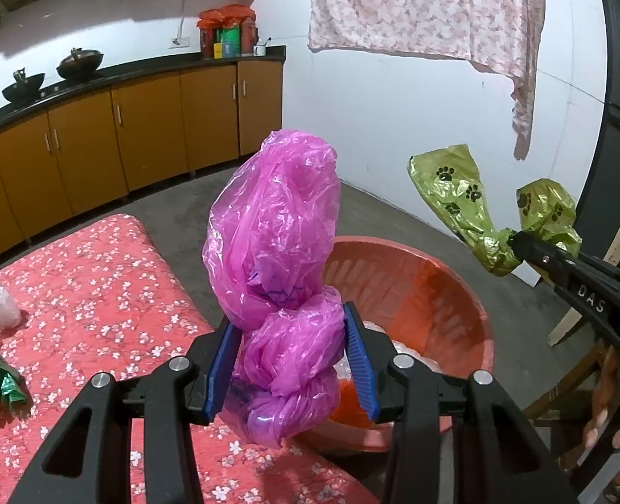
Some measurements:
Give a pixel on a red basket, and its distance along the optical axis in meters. (449, 290), 0.331 m
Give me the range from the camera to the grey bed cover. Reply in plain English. I'd need a view that shows the grey bed cover, and this one doesn't.
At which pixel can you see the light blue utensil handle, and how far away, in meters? The camera can't see the light blue utensil handle from here.
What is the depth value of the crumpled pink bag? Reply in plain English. About 0.093 m.
